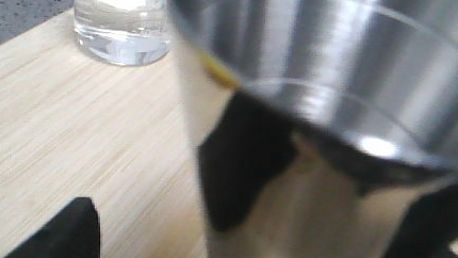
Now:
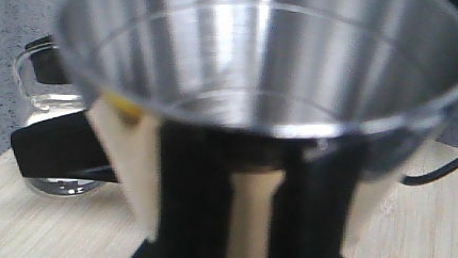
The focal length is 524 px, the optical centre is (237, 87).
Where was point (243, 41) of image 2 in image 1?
moved
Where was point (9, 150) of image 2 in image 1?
[58, 17]
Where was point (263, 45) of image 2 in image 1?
moved
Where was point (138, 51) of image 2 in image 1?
moved
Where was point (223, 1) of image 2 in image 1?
moved
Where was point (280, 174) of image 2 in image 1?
moved
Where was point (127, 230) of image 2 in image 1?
hidden
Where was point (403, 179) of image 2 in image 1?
out of view
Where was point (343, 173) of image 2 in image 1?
on the gripper
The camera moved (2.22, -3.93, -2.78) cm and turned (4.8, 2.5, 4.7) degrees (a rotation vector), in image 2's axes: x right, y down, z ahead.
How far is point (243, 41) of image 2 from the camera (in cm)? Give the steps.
Same point in image 1: it moved, so can't triangulate
Depth by eye ≈ 11.1 cm
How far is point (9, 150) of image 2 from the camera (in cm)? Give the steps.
Same point in image 1: (58, 17)
Lens distortion: small
Corrected for the turn = (58, 17) rotated by (-4.8, -2.5, -4.7) degrees = (30, 76)
Disparity in y = 76 − 150 = -74 px
Pixels from centre = 76 − 87 = -11 px
Depth = (focal length × move down − pixels from centre × move ahead) ÷ disparity = (524 × (-3.93) − (-11) × (-2.78)) ÷ (-74) = (-2059.32 − 30.58) ÷ (-74) = -2089.9 ÷ (-74) = 28.2 cm
